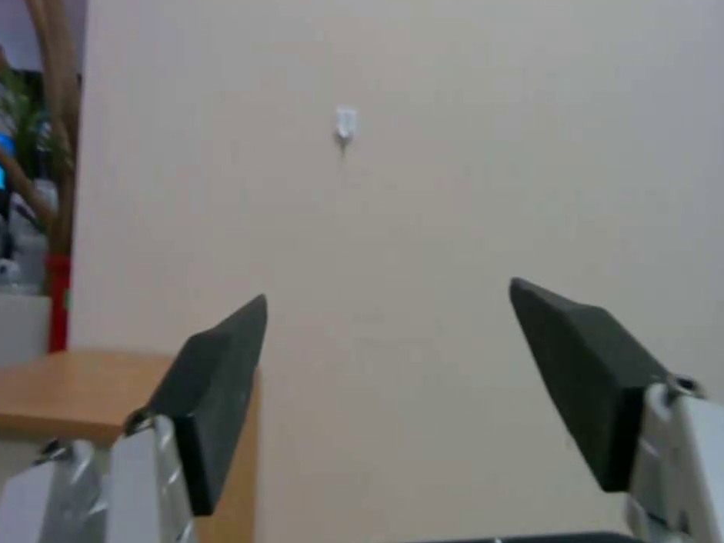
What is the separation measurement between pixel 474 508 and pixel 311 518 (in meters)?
0.35

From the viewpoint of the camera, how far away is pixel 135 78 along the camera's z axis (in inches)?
30.44

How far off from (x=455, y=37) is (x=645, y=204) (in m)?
0.47

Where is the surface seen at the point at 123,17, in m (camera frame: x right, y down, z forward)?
(-0.496, -0.397, 0.771)

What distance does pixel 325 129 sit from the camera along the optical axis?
2.525ft

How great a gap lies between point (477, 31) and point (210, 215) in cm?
62.0

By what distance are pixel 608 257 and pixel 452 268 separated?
1.073ft

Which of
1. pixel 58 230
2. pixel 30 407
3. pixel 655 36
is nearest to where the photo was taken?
pixel 30 407

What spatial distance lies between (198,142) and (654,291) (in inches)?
38.58

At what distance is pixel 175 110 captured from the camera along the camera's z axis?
0.77 m

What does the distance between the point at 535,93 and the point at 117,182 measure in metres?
0.88

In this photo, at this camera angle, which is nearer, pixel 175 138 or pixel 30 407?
pixel 30 407

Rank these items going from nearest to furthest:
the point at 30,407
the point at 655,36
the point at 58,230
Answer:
the point at 30,407 → the point at 655,36 → the point at 58,230

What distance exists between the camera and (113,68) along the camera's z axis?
2.537 ft

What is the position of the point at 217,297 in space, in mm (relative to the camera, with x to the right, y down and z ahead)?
(-305, 41, 790)

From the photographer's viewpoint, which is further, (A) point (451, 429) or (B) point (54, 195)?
(B) point (54, 195)

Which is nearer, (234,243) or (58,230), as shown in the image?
(234,243)

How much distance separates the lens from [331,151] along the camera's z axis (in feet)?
2.53

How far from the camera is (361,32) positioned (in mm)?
762

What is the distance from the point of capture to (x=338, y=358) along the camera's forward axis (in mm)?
792

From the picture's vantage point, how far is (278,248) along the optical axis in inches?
30.83

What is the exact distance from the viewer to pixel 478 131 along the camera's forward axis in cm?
76.6

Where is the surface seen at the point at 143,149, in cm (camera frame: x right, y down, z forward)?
(-45.8, -19.2, 77.9)
